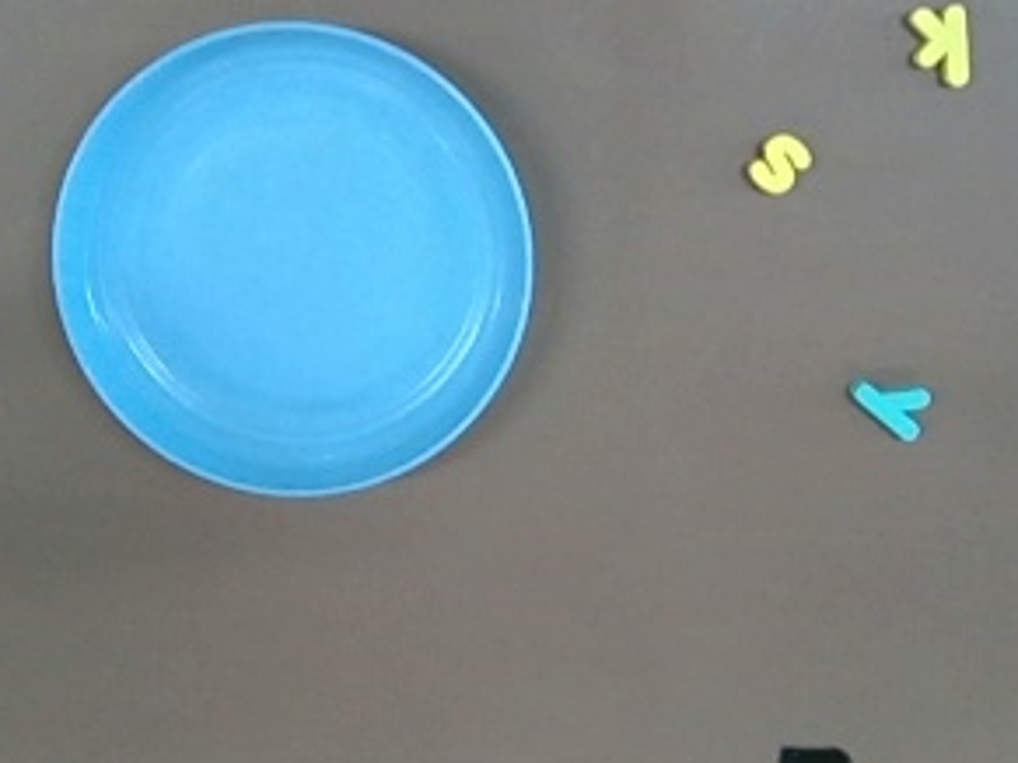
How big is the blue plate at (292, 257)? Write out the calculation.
True size: about 19.8 cm
Edges: (54, 259), (533, 259)
Size in the image = 533 - 54 = 479 px
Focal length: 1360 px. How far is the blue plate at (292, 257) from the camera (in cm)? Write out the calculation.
Distance from the camera = focal length * true size / size in the image = 1360 * 19.8 / 479 = 56.2 cm
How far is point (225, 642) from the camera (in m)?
0.613
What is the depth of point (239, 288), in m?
0.578
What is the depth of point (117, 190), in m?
0.564
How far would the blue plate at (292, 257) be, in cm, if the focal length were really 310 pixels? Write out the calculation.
Distance from the camera = focal length * true size / size in the image = 310 * 19.8 / 479 = 12.8 cm
